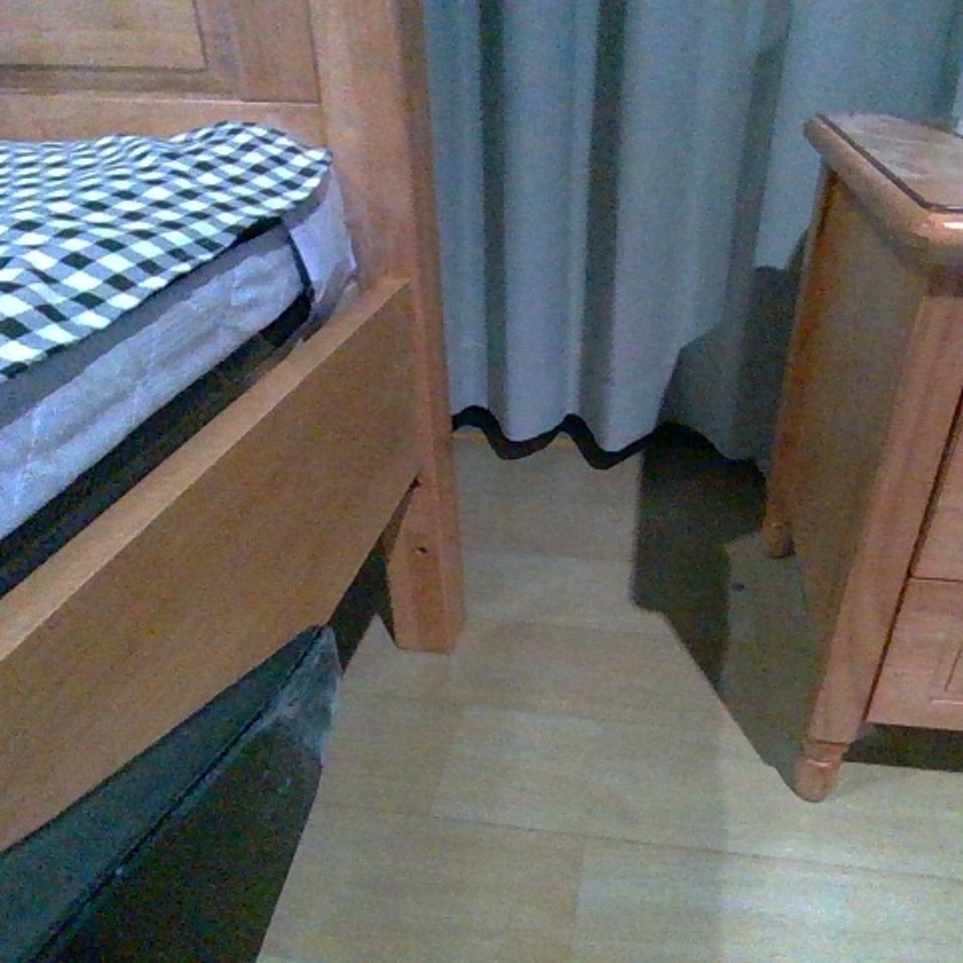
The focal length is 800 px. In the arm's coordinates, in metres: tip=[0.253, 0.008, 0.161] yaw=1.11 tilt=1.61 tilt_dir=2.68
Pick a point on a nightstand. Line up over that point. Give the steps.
Nightstand: at (883, 402)
Spot straight below the gripper: below the picture
Gap right in the picture ≈ 0.181 m
Gap up in the picture ≈ 0.381 m
Picture right, in the arm's axes = (cos(yaw), sin(yaw)) = (cos(1.11), sin(1.11)) = (0.445, 0.896)
Picture up, in the arm's axes = (-sin(yaw), cos(yaw)) = (-0.896, 0.445)
Move = gap right × picture right + gap up × picture up = 0.181 × (0.445, 0.896) + 0.381 × (-0.896, 0.445) = (-0.261, 0.332) m
Target = tip + move = (0.253, 0.008) + (-0.261, 0.332) = (-0.008, 0.340) m
Length of the move = √((-0.261)² + 0.332²) = 0.422 m
Lined up before the move (within 0.02 m)? 0.422 ≥ 0.02, so no
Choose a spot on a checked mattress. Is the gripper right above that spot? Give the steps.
Checked mattress: at (83, 221)
Spot straight below the gripper: below the picture
Gap right in the picture ≈ -0.241 m
Gap up in the picture ≈ 0.308 m
Picture right, in the arm's axes = (cos(yaw), sin(yaw)) = (cos(1.11), sin(1.11)) = (0.445, 0.896)
Picture up, in the arm's axes = (-sin(yaw), cos(yaw)) = (-0.896, 0.445)
Move = gap right × picture right + gap up × picture up = -0.241 × (0.445, 0.896) + 0.308 × (-0.896, 0.445) = (-0.383, -0.079) m
Target = tip + move = (0.253, 0.008) + (-0.383, -0.079) = (-0.130, -0.071) m
Length of the move = √((-0.383)² + (-0.079)²) = 0.391 m
Lined up (within 0.02 m)? 0.391 ≥ 0.02, so no
